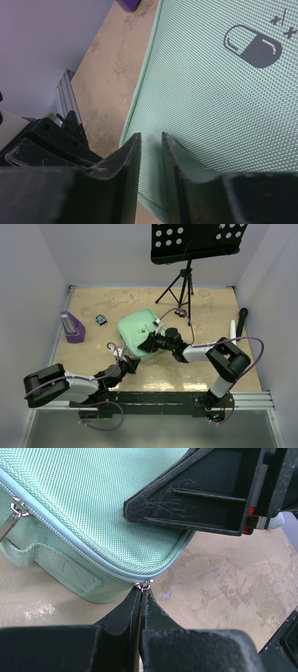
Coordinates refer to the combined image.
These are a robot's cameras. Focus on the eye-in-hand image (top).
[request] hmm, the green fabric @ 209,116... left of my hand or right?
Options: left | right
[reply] right
